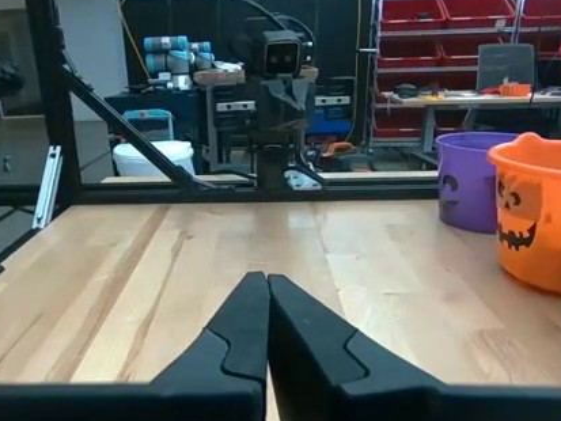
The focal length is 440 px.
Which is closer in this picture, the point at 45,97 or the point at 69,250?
the point at 69,250

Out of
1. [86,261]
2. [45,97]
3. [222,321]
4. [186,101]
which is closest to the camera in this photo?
[222,321]

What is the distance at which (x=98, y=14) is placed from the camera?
4364 millimetres

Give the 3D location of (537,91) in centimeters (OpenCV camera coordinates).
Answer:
(198.0, -92.4, 365.8)

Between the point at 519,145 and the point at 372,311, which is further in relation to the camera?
the point at 519,145

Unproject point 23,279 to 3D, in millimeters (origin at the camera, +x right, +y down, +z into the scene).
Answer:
(-305, 82, 488)

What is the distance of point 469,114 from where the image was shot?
11.923 feet

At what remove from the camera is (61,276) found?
49.7 centimetres

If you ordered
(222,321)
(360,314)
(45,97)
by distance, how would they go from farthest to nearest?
1. (45,97)
2. (360,314)
3. (222,321)

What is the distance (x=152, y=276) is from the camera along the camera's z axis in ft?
1.646

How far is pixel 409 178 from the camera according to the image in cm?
82.3

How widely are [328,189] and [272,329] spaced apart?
0.686 m

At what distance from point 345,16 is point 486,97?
145.7 cm

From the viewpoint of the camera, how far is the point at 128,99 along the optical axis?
106.56 inches

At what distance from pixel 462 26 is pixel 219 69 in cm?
252.9

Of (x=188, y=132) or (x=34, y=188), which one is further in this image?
(x=188, y=132)

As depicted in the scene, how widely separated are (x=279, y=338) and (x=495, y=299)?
0.444m

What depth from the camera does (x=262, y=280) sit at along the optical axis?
0.101 meters

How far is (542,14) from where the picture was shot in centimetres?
423.0

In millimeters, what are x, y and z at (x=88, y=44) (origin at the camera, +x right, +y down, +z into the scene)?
(-2029, -1766, 4459)

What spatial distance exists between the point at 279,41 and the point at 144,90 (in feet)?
8.110

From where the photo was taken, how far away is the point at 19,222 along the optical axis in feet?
2.380

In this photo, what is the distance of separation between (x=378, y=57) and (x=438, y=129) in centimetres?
89.6
